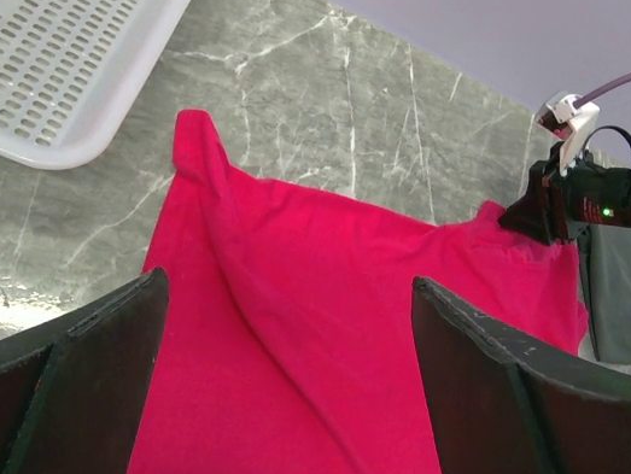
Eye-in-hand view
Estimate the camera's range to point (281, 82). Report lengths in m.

0.504 m.

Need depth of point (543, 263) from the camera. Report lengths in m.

0.599 m.

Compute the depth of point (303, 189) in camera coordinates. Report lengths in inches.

18.7 in.

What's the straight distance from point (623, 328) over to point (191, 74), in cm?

64.1 cm.

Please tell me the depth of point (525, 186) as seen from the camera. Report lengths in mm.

659 mm.

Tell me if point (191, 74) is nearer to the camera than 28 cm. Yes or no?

No.

